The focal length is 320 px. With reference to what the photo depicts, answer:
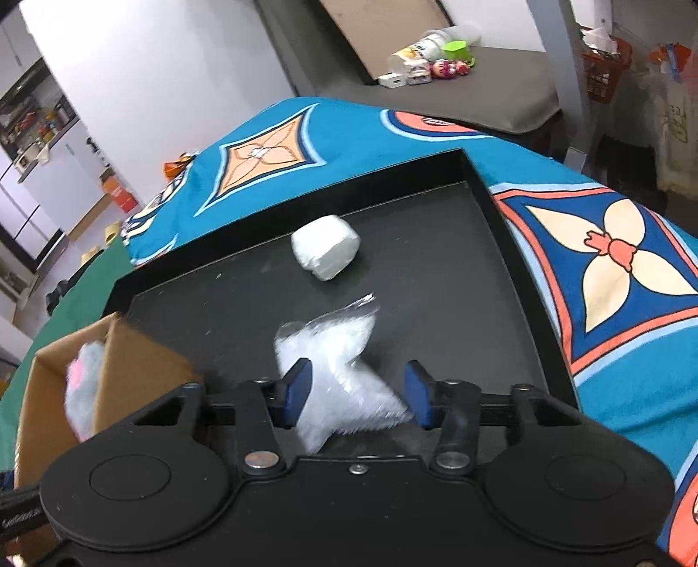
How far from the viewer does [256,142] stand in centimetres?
44.5

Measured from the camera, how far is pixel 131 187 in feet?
3.846

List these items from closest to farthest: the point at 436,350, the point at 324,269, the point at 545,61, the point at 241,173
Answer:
the point at 436,350 < the point at 324,269 < the point at 241,173 < the point at 545,61

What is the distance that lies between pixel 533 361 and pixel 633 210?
162 millimetres

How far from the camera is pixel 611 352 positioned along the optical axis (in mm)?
151

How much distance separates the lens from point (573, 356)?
160 millimetres

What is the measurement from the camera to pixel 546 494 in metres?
0.041

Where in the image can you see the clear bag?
[338, 349]

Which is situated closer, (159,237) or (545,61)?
(159,237)

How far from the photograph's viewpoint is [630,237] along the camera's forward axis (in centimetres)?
17.8

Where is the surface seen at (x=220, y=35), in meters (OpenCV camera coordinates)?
(-0.599, -1.092, 1.000)

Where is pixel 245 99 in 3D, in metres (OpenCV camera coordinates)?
(-0.522, -0.869, 1.263)

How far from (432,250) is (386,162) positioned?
0.132m

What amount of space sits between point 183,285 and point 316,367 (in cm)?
21.1

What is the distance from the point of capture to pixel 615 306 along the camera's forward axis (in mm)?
163

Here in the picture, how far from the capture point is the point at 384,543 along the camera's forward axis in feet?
0.122

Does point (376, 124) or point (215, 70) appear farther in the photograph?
point (215, 70)

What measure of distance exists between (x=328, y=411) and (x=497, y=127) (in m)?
0.353

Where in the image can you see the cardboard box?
[144, 362]
